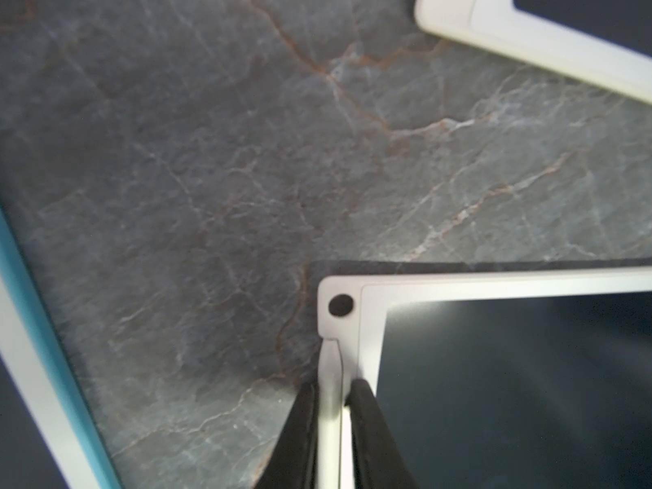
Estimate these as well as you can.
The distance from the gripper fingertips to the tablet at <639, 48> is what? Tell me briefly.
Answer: roughly 0.131m
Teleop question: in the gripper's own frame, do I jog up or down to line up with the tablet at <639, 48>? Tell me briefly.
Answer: The gripper should go up.
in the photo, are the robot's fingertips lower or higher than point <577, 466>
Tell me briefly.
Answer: In the photo, the robot's fingertips appear higher than point <577, 466>.
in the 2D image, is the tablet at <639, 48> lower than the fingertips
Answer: No.
